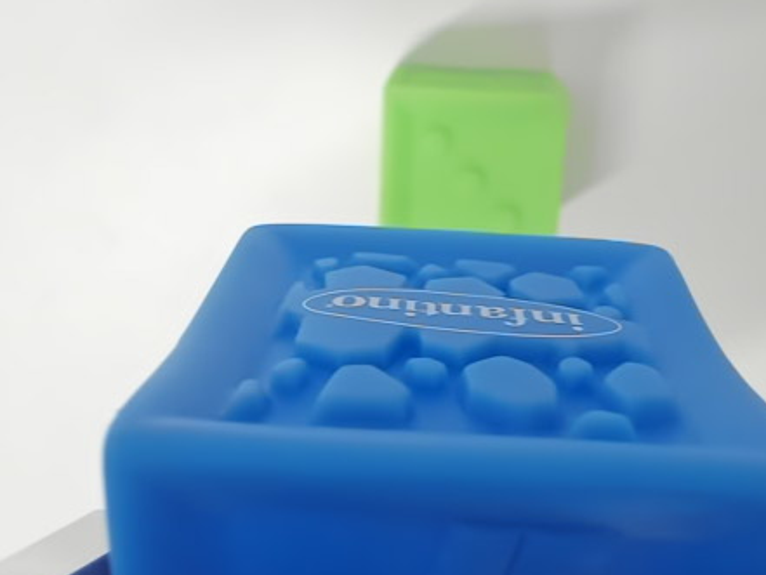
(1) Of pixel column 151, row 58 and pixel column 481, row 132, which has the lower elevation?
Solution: pixel column 151, row 58
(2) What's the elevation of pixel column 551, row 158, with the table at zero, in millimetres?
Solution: 52 mm
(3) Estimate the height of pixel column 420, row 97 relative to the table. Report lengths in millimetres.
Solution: 50 mm
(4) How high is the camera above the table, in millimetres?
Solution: 301 mm
